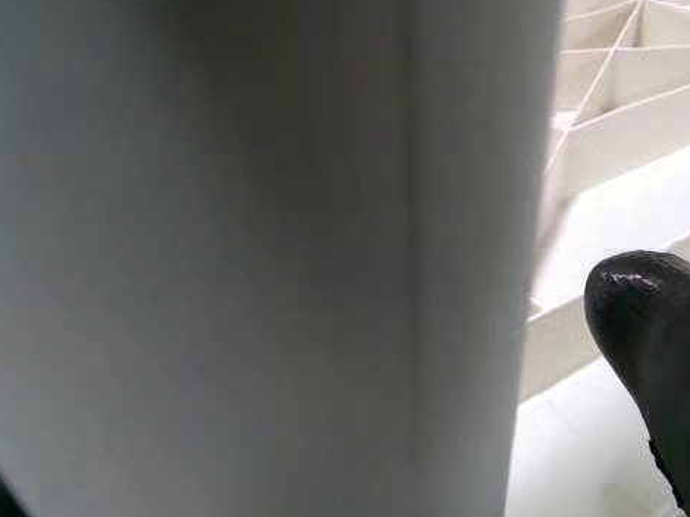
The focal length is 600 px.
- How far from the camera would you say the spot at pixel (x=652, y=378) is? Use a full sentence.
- The camera sees the spot at pixel (x=652, y=378) at a depth of 7.9 centimeters.
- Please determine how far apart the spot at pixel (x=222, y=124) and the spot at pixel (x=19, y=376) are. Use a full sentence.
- The vector from the spot at pixel (x=222, y=124) to the spot at pixel (x=19, y=376) has a length of 3.6 centimeters.
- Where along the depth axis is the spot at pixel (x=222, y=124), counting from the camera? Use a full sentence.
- Relative to the camera, the spot at pixel (x=222, y=124) sits at a depth of 4.8 centimeters.
